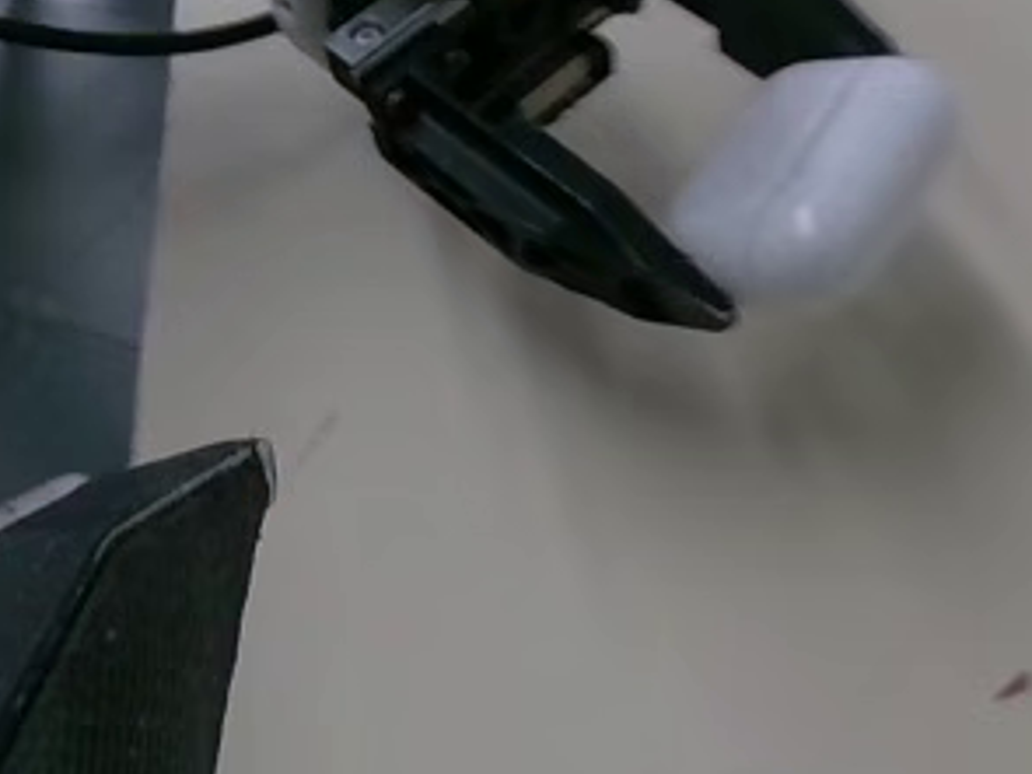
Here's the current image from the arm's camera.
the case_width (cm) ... 5.5
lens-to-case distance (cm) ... 23.6
